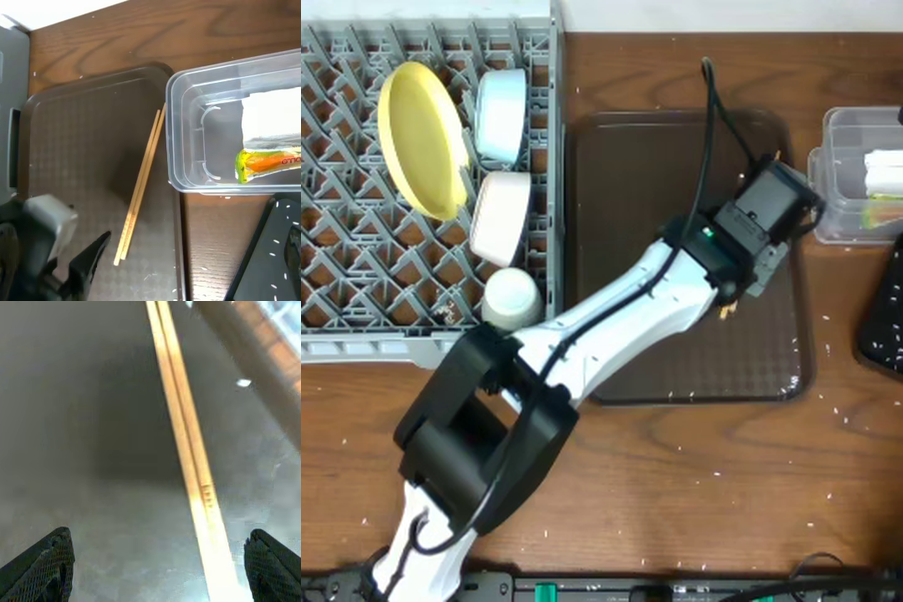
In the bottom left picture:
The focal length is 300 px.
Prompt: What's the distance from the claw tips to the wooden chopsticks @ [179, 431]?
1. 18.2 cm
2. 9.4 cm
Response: 2. 9.4 cm

